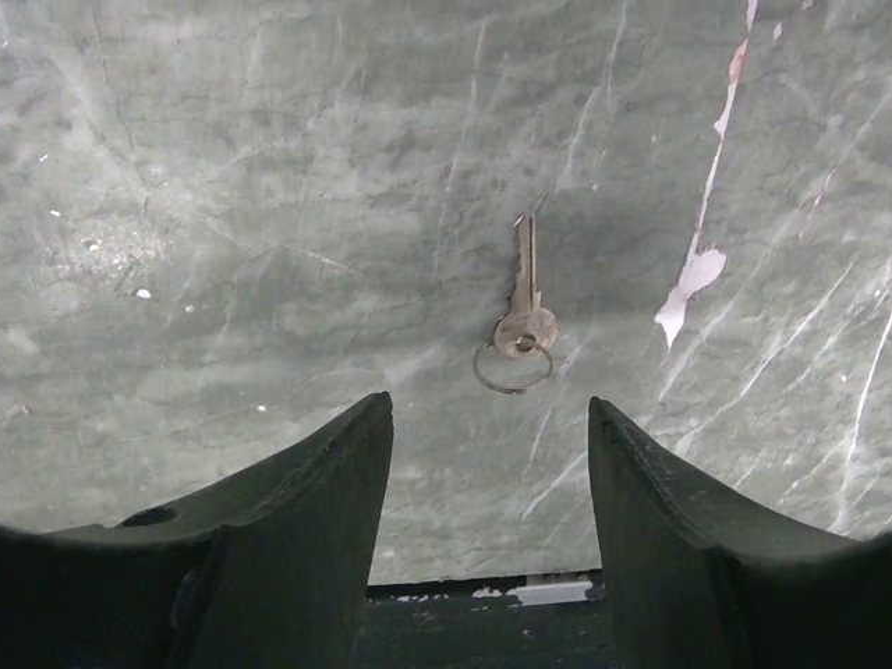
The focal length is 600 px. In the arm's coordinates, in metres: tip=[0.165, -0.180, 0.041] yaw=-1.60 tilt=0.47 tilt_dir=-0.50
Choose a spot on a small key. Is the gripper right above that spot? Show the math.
Small key: at (526, 331)
Where the gripper would land: (468, 346)
Error right in the picture ≈ 0.018 m
Error up in the picture ≈ 0.004 m
Picture right, in the arm's axes = (cos(yaw), sin(yaw)) = (cos(-1.60), sin(-1.60)) = (-0.029, -1.000)
Picture up, in the arm's axes = (-sin(yaw), cos(yaw)) = (1.000, -0.029)
Move = error right × picture right + error up × picture up = 0.018 × (-0.029, -1.000) + 0.004 × (1.000, -0.029) = (0.003, -0.018) m
Target = tip + move = (0.165, -0.180) + (0.003, -0.018) = (0.168, -0.198) m
Distance to move = √(0.003² + (-0.018)²) = 0.018 m
Lined up (within 0.02 m)? 0.018 < 0.02, so yes
